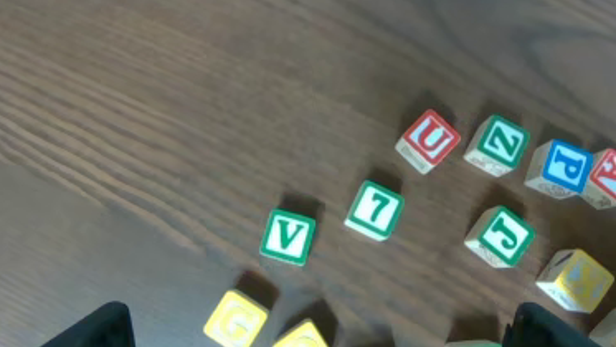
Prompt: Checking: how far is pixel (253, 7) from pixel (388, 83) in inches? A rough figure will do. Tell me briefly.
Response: The 3D distance between pixel (253, 7) and pixel (388, 83) comes to 5 inches.

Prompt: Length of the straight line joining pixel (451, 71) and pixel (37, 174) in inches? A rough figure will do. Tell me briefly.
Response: The distance of pixel (451, 71) from pixel (37, 174) is about 12 inches.

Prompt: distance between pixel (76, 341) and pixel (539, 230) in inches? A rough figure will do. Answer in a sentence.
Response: Measured in 3D, the distance from pixel (76, 341) to pixel (539, 230) is 14 inches.

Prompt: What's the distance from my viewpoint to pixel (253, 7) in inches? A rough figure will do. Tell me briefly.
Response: From the lens, pixel (253, 7) is about 16 inches away.

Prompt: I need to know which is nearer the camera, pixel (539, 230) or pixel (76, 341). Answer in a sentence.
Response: In the depth comparison of pixel (539, 230) and pixel (76, 341), the closer one is pixel (76, 341).

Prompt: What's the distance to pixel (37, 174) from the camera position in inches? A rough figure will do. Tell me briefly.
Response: The depth at pixel (37, 174) is 15 inches.

